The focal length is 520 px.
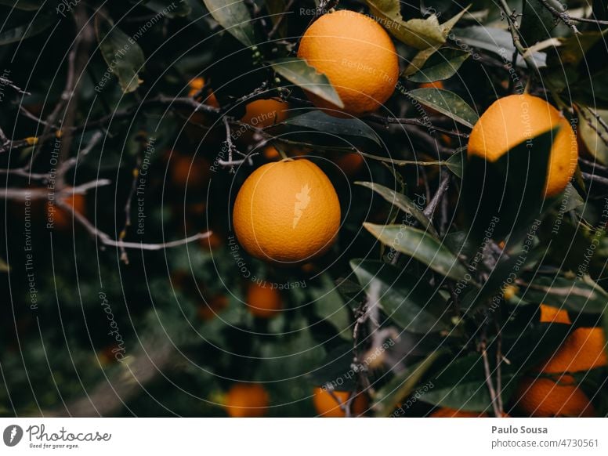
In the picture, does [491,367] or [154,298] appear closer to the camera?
[491,367]

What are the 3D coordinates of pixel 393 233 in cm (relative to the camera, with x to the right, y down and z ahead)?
(6, 0, 37)

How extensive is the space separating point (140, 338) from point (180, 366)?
0.09 meters

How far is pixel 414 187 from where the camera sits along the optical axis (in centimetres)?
54

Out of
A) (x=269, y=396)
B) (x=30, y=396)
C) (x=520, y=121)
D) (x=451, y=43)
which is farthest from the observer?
(x=269, y=396)

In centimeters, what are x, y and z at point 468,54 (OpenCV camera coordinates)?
(14, -15, 45)

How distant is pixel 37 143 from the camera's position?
50cm

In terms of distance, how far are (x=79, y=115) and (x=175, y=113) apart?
12 cm

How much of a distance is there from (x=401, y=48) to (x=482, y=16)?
0.16m

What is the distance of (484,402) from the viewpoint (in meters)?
0.42

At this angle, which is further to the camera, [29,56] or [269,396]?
[269,396]

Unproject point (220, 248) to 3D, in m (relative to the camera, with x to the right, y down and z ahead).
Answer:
(-0.12, 0.03, 0.72)

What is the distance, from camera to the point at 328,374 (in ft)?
1.70

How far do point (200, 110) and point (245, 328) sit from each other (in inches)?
16.2

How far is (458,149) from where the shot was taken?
470 millimetres

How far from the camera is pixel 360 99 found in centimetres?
41

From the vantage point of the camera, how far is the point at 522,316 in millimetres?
454

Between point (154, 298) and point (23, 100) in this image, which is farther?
point (154, 298)

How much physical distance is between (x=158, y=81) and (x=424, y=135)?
299 mm

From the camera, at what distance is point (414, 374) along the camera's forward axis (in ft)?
1.16

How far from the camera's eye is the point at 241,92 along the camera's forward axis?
474mm

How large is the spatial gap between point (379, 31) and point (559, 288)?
25cm

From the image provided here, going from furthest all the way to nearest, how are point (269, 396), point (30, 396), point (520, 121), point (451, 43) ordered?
1. point (269, 396)
2. point (30, 396)
3. point (451, 43)
4. point (520, 121)
